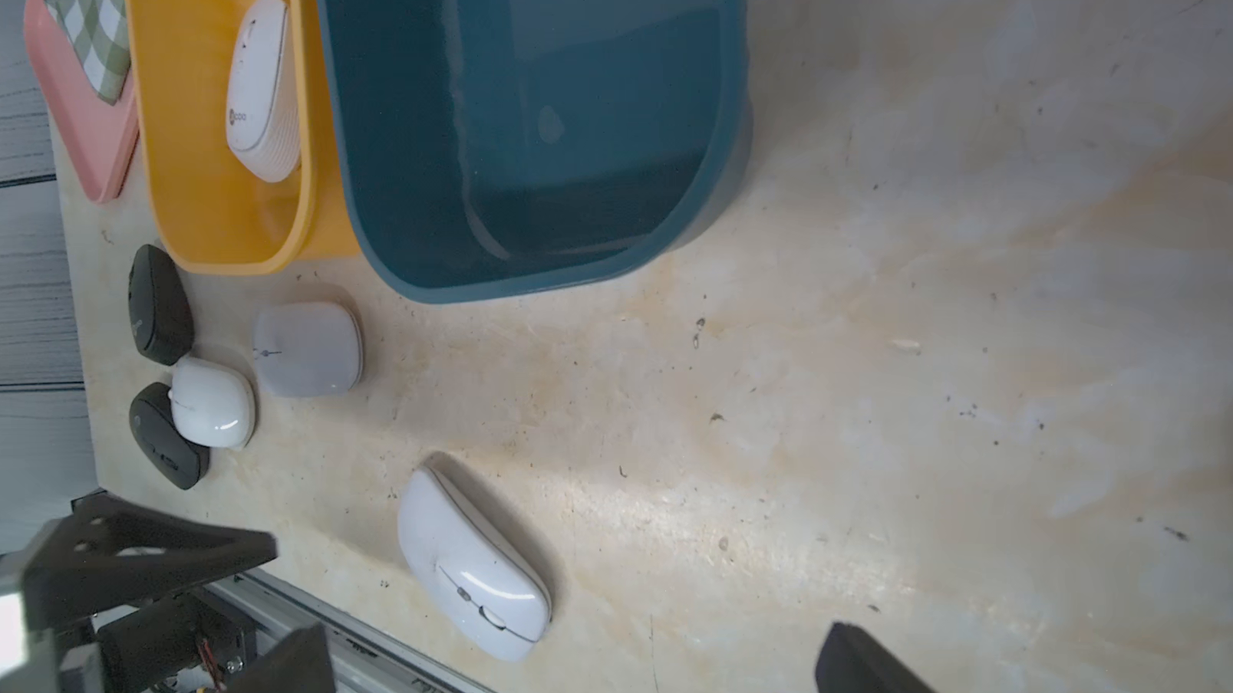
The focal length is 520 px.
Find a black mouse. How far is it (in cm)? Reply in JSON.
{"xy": [182, 458], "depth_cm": 42.8}
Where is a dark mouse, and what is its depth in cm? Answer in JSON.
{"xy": [162, 321], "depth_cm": 40.8}
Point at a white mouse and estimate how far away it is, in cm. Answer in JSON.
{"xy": [259, 88], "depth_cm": 29.2}
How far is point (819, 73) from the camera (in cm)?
17.6
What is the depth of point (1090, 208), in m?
0.146
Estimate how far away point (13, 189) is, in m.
0.553
